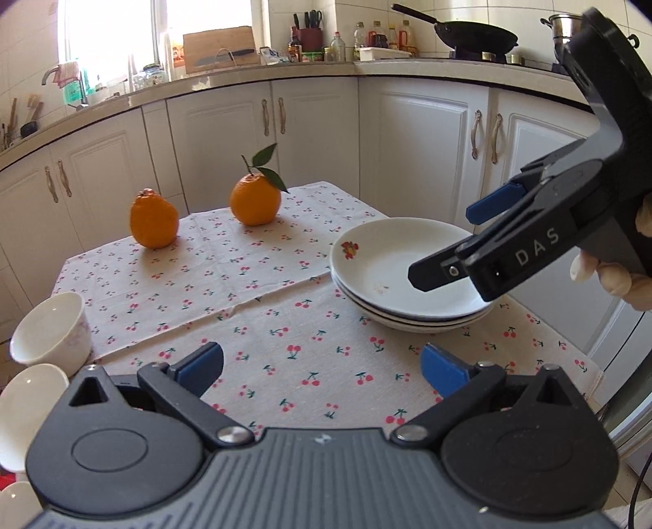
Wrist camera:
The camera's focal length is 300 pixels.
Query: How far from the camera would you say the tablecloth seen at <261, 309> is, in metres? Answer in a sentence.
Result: The estimated depth of the tablecloth seen at <261, 309> from the camera is 0.313 meters.
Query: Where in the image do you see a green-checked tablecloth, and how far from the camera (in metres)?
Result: The camera can't see the green-checked tablecloth from here.
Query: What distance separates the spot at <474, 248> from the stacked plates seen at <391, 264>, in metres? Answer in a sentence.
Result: distance from the spot at <474, 248> to the stacked plates seen at <391, 264> is roughly 0.220 meters
